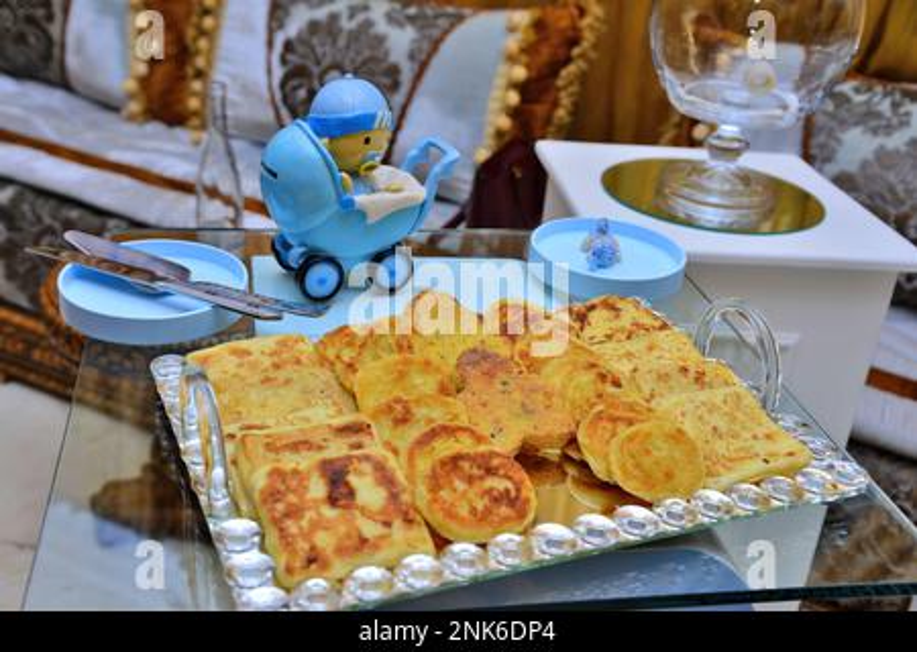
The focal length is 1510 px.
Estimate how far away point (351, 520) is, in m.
0.915
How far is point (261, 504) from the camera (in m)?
0.921
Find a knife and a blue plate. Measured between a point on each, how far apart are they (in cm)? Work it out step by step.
Knife: pixel (182, 274), depth ≈ 115.7 cm
Blue plate: pixel (147, 308), depth ≈ 112.5 cm
Gap in the image plane ≈ 3.3 cm
Depth gap = 115.7 - 112.5 = 3.2 cm
Total distance = sqrt(gap in the image plane^2 + depth gap^2) = sqrt(3.3^2 + 3.2^2) = 4.6 cm
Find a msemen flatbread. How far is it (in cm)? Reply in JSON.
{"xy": [337, 516], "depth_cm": 91.7}
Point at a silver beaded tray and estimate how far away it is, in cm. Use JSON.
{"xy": [506, 547], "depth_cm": 91.6}
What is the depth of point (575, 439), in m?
1.024
